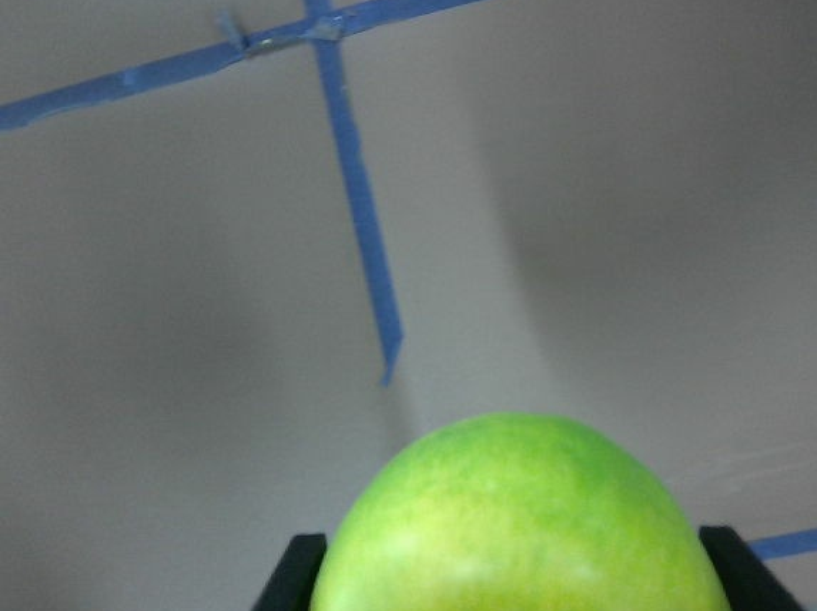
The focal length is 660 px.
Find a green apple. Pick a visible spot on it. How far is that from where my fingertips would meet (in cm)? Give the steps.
Where the fingertips would meet: pixel (507, 550), depth ≈ 16.0 cm
Green apple: pixel (511, 533), depth ≈ 12.9 cm
Ahead = object depth - fingertip depth = 12.9 - 16.0 = -3.1 cm
Right of the fingertips ≈ -0.2 cm
Down from the fingertips ≈ -1.4 cm
Total distance = sqrt(ahead^2 + right^2 + down^2) = sqrt((-3.1)^2 + (-0.2)^2 + (-1.4)^2) = 3.4 cm
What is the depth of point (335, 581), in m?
0.128
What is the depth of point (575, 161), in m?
0.249
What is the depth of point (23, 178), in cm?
26.4
